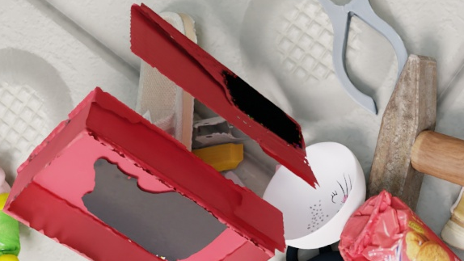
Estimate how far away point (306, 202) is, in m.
0.715
